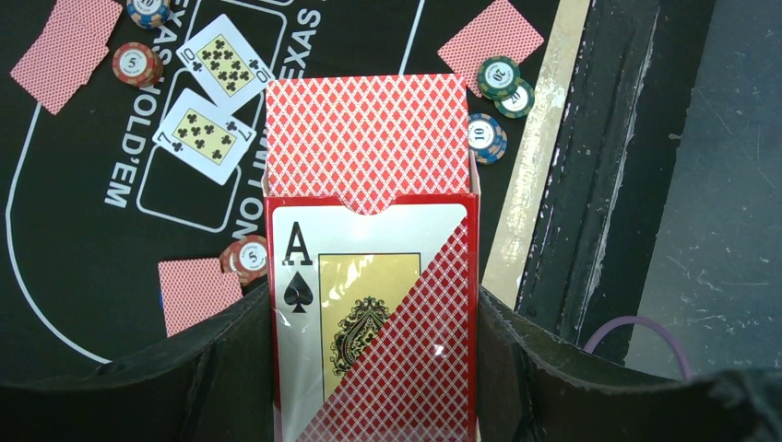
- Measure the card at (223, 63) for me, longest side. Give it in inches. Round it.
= 3
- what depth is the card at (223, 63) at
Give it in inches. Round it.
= 15
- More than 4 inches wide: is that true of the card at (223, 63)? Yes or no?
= no
